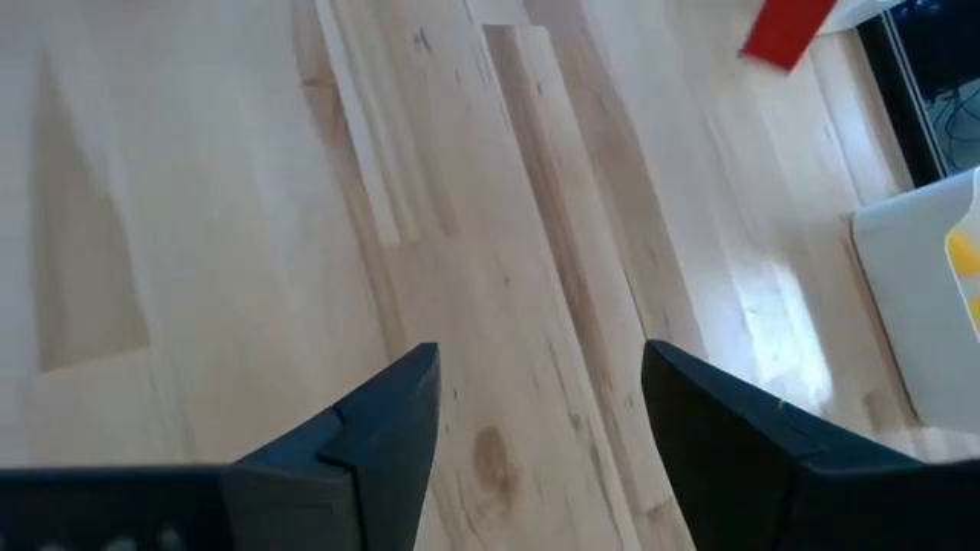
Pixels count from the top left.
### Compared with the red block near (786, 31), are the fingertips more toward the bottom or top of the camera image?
The fingertips are closer to the bottom edge than the red block near (786, 31).

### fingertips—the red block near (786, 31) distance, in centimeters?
Distance is 22.3 cm.

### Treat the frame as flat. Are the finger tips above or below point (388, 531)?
In the frame, the finger tips are above point (388, 531).

